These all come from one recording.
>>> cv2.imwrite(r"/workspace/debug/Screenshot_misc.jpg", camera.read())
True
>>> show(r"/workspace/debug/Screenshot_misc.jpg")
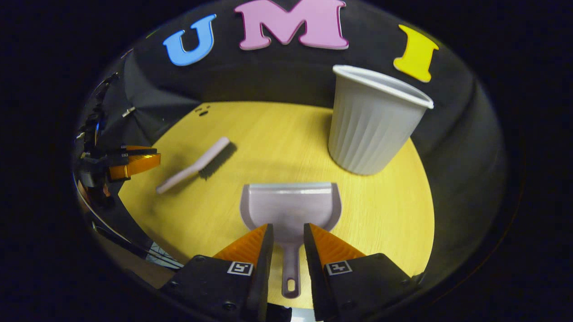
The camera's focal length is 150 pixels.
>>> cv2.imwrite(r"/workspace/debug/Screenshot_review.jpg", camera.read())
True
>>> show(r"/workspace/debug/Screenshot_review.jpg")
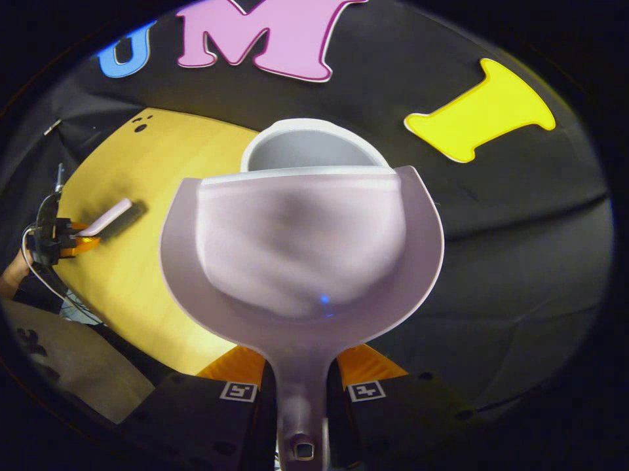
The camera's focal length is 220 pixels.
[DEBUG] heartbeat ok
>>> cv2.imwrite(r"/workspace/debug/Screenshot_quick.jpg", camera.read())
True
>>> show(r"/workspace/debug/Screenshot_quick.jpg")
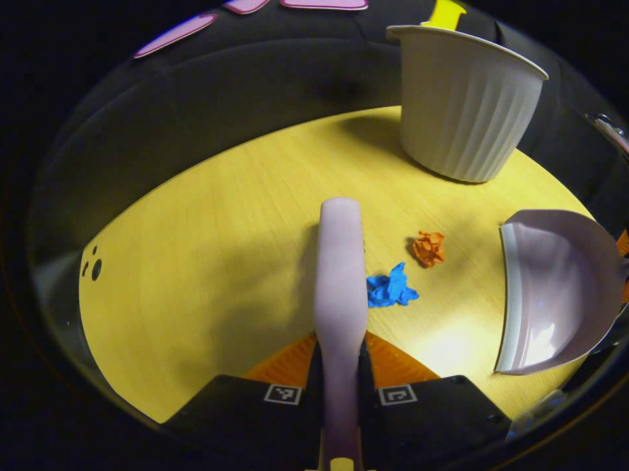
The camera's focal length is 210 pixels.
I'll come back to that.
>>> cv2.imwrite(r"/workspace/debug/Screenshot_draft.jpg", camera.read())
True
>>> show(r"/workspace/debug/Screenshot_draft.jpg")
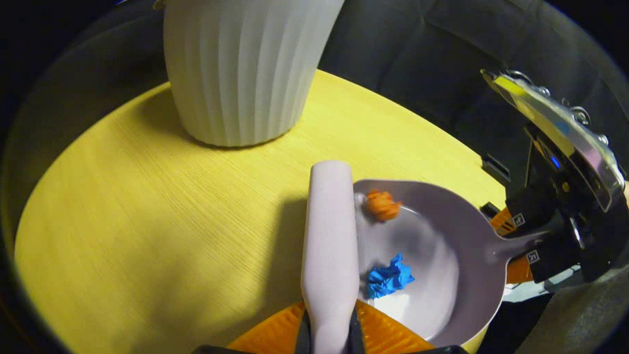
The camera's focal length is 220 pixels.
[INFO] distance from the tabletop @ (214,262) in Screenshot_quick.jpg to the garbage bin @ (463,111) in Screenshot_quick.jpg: 332 millimeters
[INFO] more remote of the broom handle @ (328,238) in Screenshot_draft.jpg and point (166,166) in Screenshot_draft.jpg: point (166,166) in Screenshot_draft.jpg
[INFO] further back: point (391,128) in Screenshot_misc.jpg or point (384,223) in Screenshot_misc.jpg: point (384,223) in Screenshot_misc.jpg
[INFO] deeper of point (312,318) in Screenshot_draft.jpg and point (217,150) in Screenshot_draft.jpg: point (217,150) in Screenshot_draft.jpg
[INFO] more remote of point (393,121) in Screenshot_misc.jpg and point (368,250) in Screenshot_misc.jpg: point (368,250) in Screenshot_misc.jpg
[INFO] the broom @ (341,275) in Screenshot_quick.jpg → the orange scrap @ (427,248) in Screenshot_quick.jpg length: 99 millimeters
